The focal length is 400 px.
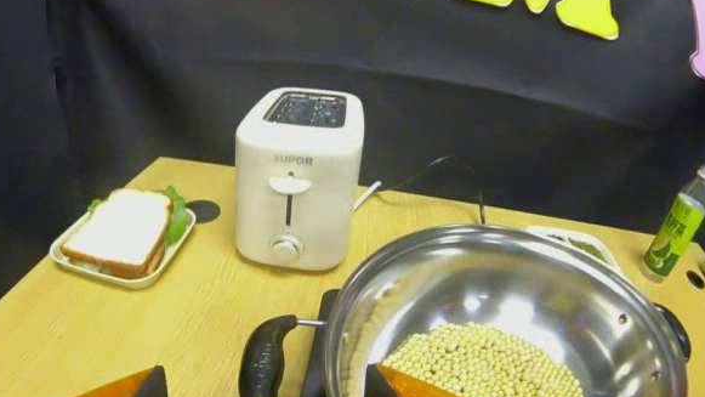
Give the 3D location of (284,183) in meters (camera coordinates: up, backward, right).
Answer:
(0.014, -0.325, -0.057)

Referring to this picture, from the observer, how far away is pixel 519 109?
0.627 m

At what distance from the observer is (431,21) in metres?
0.567

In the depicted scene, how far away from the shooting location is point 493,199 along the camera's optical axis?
2.307ft

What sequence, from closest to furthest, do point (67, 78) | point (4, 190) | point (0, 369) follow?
point (0, 369) < point (4, 190) < point (67, 78)

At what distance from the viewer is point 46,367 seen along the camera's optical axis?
0.682ft

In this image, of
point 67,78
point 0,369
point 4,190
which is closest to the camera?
point 0,369

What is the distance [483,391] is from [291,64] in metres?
0.564

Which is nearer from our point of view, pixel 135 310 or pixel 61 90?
pixel 135 310

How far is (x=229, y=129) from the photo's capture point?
62.3cm

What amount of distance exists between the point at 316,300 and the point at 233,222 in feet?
0.528

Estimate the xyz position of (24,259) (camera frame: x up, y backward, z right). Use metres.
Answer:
(-0.120, -0.496, -0.570)

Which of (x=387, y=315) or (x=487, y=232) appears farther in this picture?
(x=487, y=232)

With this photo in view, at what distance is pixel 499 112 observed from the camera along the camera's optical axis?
632 millimetres

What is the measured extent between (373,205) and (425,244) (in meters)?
0.274

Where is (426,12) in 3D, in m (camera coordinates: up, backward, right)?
(0.338, -0.559, 0.134)

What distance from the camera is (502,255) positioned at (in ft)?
0.969

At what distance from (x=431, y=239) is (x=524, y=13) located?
1.770ft

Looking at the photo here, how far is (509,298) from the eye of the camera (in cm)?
29.7

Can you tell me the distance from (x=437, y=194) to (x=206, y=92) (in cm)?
44.8

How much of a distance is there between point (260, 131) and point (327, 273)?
17.8 cm

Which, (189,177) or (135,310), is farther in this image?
(189,177)

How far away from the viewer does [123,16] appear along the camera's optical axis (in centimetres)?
50.1
